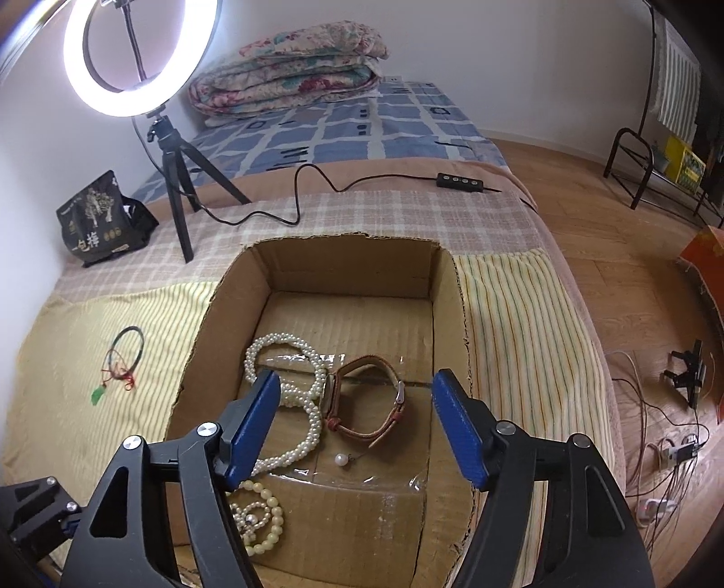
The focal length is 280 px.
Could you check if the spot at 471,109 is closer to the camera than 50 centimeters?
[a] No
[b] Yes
a
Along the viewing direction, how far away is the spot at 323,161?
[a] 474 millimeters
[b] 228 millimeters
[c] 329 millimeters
a
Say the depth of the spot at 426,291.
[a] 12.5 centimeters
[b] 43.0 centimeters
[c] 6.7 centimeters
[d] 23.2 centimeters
d
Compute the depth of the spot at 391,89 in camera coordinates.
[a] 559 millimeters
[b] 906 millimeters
b
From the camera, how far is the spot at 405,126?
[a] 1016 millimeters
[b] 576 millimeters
b
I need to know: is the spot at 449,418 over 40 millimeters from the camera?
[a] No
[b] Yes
b
